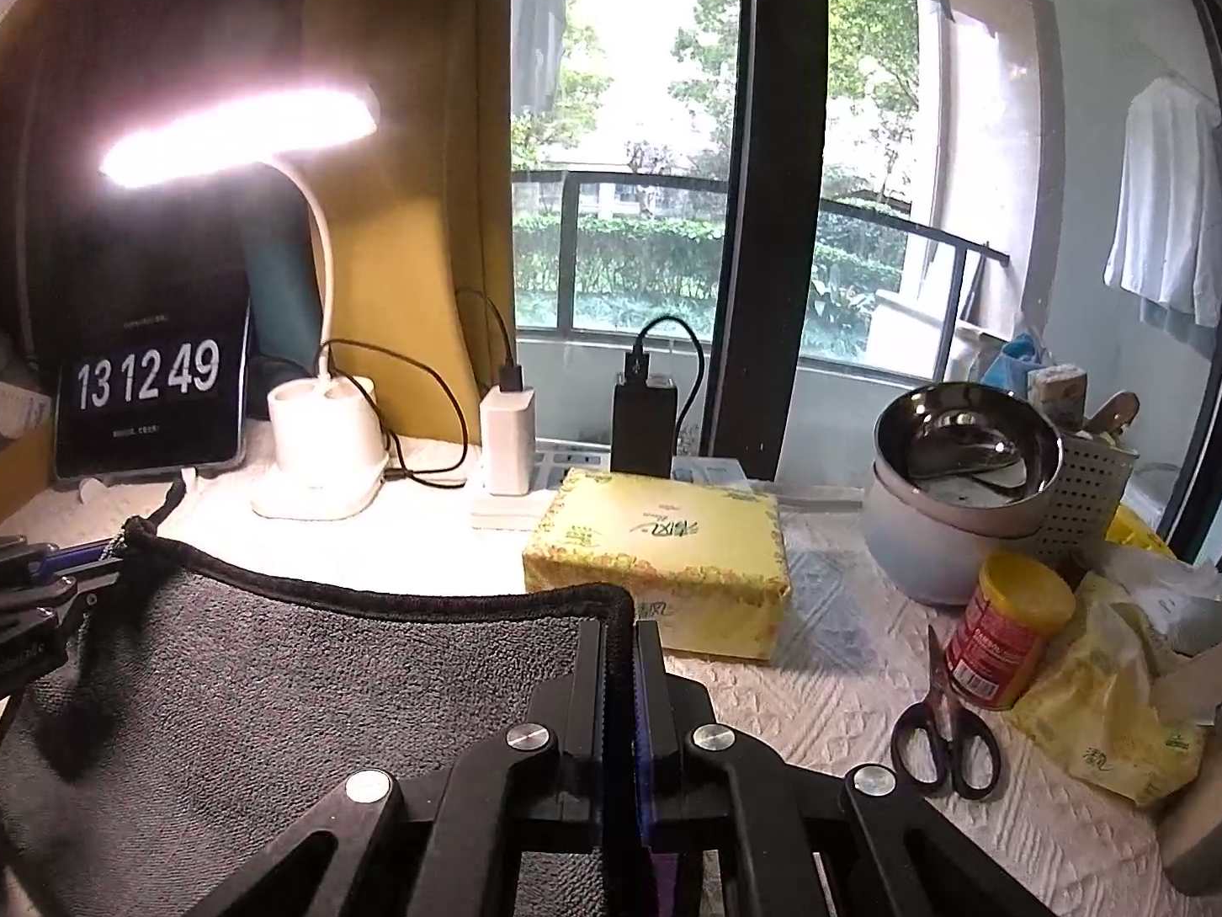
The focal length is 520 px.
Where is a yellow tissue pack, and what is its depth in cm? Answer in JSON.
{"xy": [665, 563], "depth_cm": 22.3}
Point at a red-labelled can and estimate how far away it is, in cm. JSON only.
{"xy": [1009, 631], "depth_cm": 18.2}
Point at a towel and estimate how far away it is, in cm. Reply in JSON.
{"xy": [303, 706], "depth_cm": 12.2}
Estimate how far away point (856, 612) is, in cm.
27.0
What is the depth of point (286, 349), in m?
0.369
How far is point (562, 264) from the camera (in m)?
1.930
